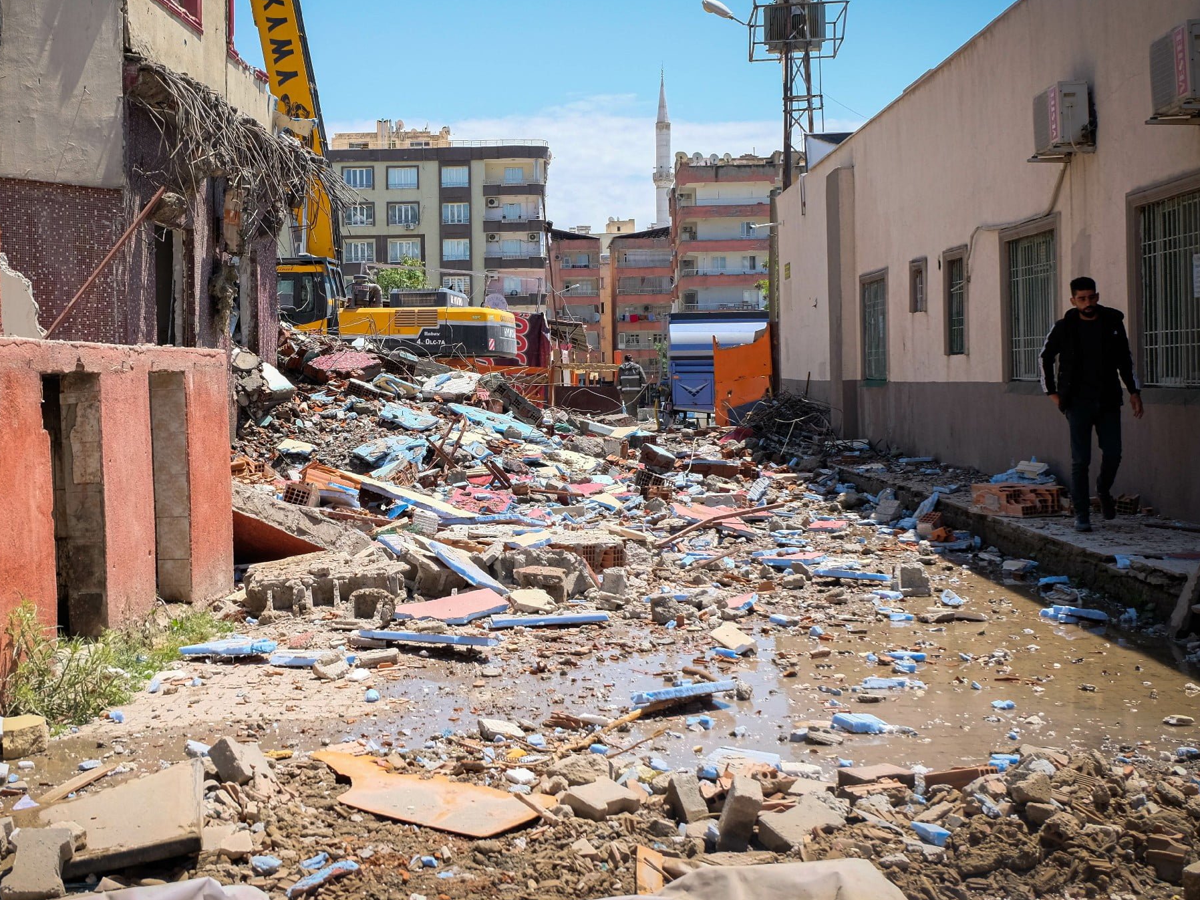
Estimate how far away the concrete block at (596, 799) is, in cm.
429.7
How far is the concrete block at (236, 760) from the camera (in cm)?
463.7
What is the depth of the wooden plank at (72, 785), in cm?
473.8
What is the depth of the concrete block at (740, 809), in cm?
393.8
